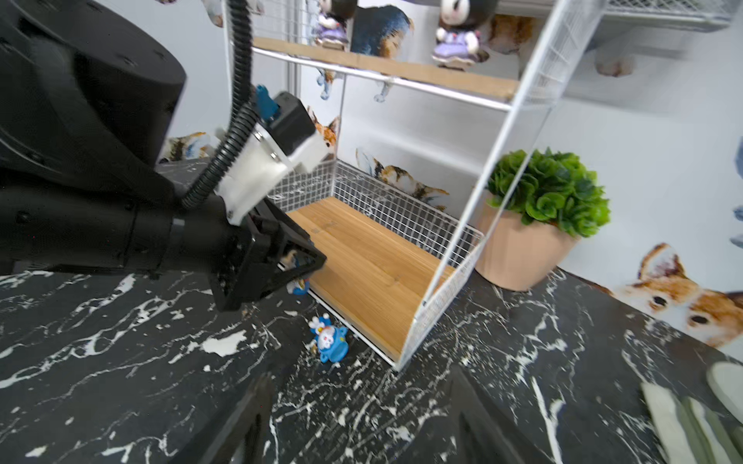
What's the fingertip-to-target distance if the target is the bottom board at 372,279? No need to be exact. Spell it out.
Two hundred sixty-nine millimetres
Tool tip moves 91 millimetres along its heading. Still short of the cat toy at 329,334 afterwards? (yes/no)
Yes
What's the sideways correction so the jaws line up with the cat toy at 329,334? No need to be exact. Spell it out.
Left by thirty-four millimetres
